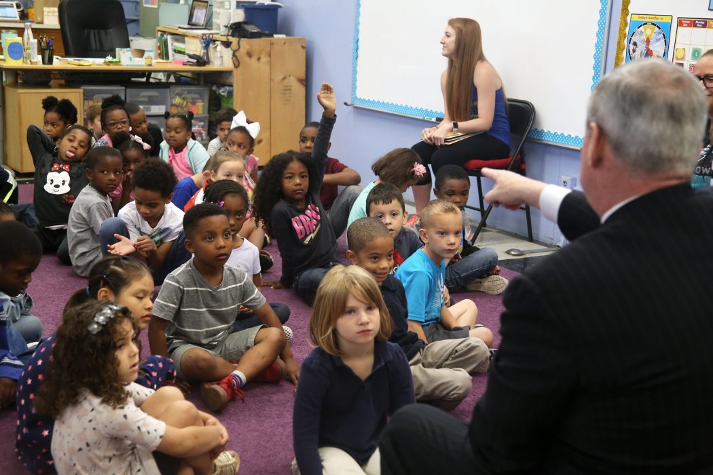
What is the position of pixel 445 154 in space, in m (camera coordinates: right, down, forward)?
(0.48, -0.45, 4.30)

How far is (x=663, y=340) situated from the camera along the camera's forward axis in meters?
1.08

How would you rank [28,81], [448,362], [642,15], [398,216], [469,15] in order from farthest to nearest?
[28,81]
[469,15]
[642,15]
[398,216]
[448,362]

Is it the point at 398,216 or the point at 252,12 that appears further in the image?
the point at 252,12

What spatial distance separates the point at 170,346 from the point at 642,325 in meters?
1.74

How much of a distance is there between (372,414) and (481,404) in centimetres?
71

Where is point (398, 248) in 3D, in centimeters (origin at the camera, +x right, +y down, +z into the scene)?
(17, 5, 324)

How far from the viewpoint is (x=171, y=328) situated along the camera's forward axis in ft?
8.22

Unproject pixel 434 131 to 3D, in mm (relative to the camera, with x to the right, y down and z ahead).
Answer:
(438, -599, 4441)

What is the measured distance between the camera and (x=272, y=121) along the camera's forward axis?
6328mm

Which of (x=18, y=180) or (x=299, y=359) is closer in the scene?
(x=299, y=359)

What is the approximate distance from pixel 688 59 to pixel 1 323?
10.3 feet

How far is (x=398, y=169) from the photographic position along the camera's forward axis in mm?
3730

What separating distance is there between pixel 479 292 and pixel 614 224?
249 cm

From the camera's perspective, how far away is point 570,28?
13.7 ft

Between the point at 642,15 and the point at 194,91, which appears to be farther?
the point at 194,91

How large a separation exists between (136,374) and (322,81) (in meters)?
4.85

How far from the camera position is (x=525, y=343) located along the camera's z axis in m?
1.13

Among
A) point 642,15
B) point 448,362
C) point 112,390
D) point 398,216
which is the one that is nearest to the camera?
point 112,390

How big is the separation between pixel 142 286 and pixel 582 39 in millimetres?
2904

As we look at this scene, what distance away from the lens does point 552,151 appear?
4.38m

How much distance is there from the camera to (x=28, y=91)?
5586 millimetres

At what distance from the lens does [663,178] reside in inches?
44.4
